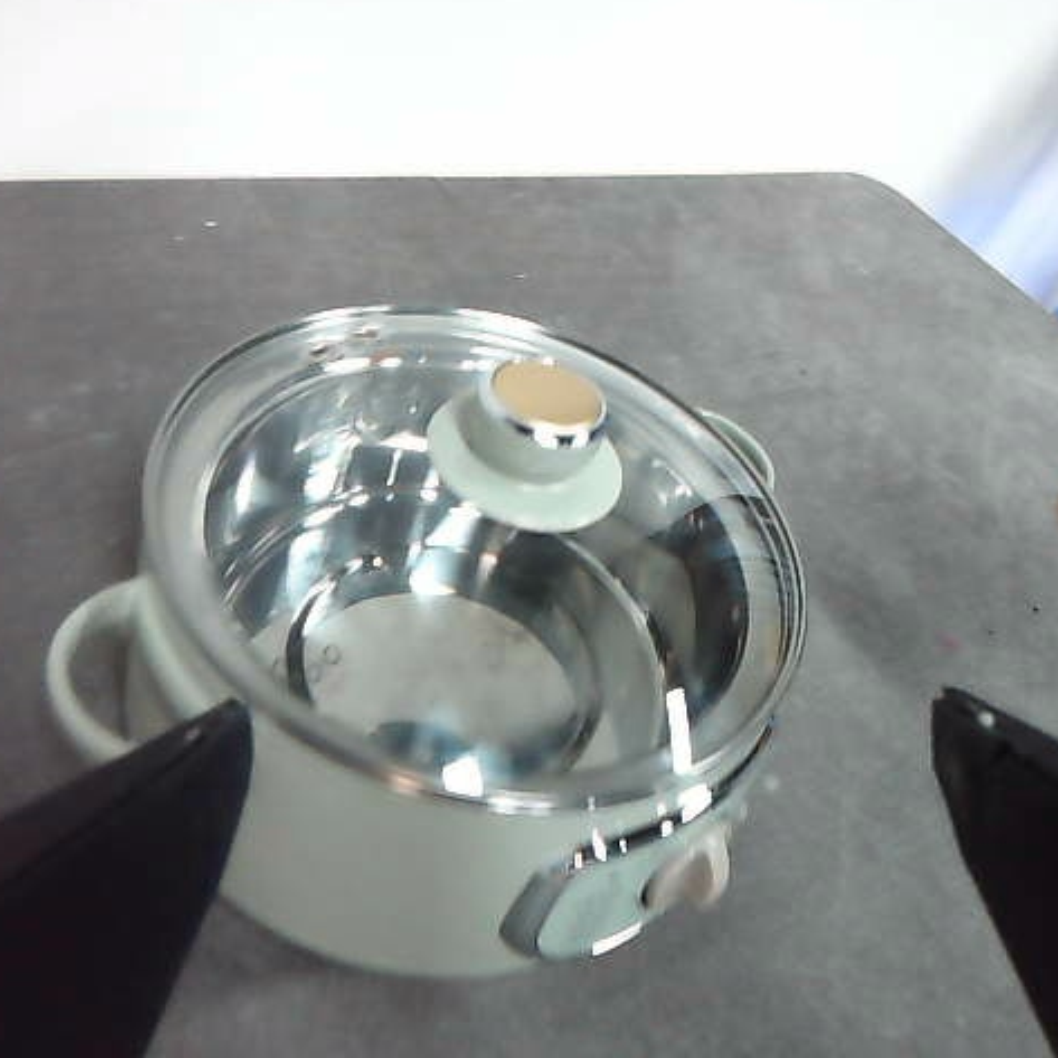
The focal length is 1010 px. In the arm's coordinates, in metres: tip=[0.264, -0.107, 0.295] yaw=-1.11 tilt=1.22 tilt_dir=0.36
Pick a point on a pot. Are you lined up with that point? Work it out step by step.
Pot: at (307, 877)
Going straight down, the gripper lands: below the image
Gap right in the image ≈ -0.035 m
Gap up in the image ≈ 0.089 m
Image right, in the arm's axes = (cos(yaw), sin(yaw)) = (cos(-1.11), sin(-1.11)) = (0.445, -0.896)
Image up, in the arm's axes = (-sin(yaw), cos(yaw)) = (0.896, 0.445)
Move = gap right · image right + gap up · image up = -0.035 · (0.445, -0.896) + 0.089 · (0.896, 0.445) = (0.064, 0.071) m
Goal = tip + move = (0.264, -0.107) + (0.064, 0.071) = (0.328, -0.036) m
Distance to move = √(0.064² + 0.071²) = 0.096 m
Lined up (within 0.02 m)? 0.096 ≥ 0.02, so no
